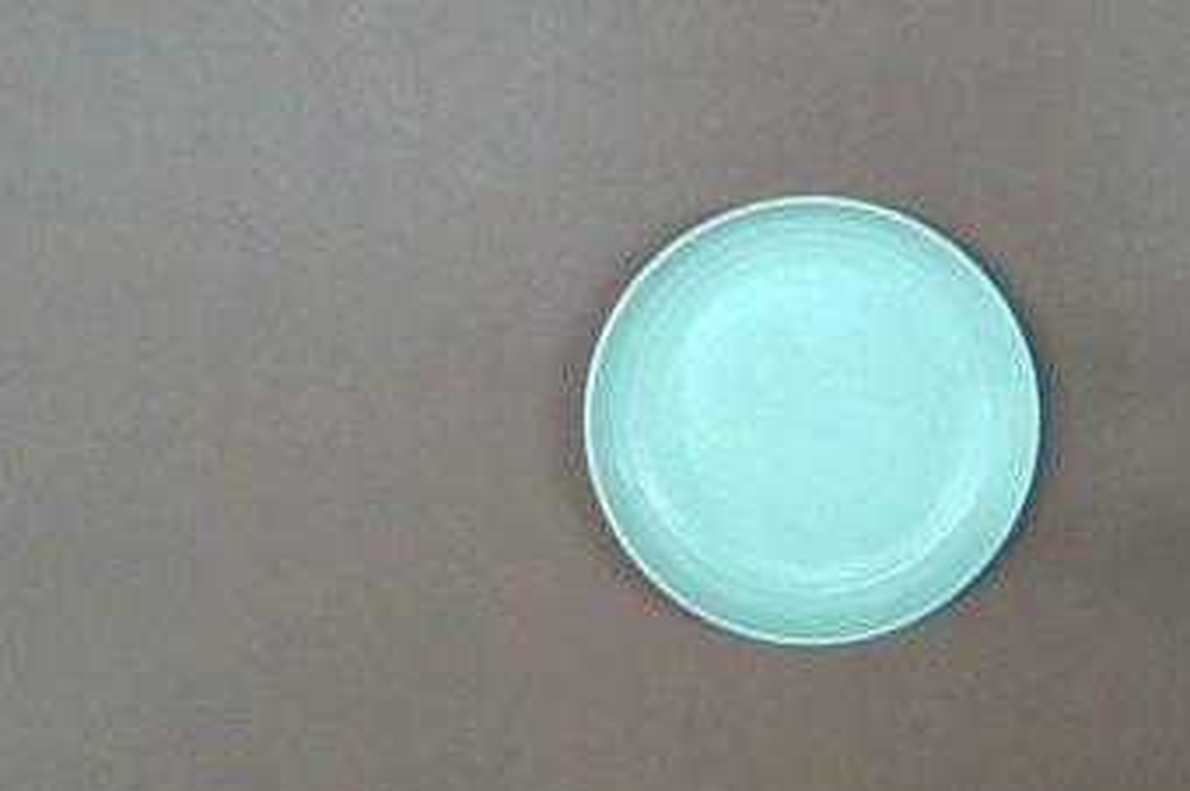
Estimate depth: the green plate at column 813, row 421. About 61.5 centimeters.
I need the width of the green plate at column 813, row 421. Around 20.1 centimeters across.
